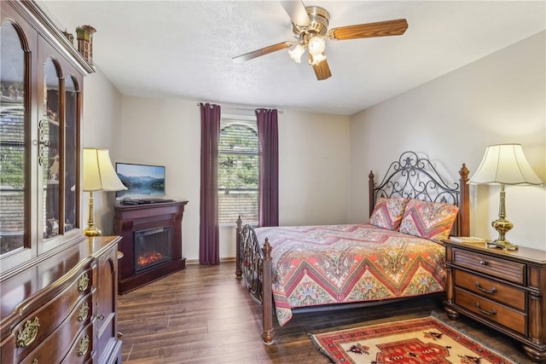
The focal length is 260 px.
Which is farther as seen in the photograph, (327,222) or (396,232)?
(327,222)

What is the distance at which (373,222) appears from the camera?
3771 mm

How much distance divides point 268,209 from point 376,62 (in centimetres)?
265

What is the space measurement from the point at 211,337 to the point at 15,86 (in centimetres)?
214

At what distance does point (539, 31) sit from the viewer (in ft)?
7.42

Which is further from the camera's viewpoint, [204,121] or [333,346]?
[204,121]

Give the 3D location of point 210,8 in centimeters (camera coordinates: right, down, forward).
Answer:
(-46, -128, 193)

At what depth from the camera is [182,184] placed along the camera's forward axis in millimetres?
4223

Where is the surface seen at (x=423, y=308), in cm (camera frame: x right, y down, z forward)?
(159, 133, 277)

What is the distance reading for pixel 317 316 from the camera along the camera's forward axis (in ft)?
8.59

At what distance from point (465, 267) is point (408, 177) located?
1577 millimetres

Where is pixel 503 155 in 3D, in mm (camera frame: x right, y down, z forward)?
(1982, -227, 2256)

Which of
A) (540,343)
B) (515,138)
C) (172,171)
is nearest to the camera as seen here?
(540,343)

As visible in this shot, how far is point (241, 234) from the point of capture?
143 inches

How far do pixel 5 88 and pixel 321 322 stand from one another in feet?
8.91

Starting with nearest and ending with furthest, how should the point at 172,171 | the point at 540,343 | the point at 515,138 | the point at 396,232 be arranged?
the point at 540,343, the point at 515,138, the point at 396,232, the point at 172,171

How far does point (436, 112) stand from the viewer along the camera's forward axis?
328 centimetres

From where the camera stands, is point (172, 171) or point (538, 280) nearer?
point (538, 280)

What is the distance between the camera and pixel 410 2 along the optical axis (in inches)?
74.1

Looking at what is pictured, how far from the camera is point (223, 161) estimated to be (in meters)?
4.49

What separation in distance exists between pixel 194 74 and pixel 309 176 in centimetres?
260

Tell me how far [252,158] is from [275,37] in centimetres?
250

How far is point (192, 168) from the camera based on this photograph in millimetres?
4258
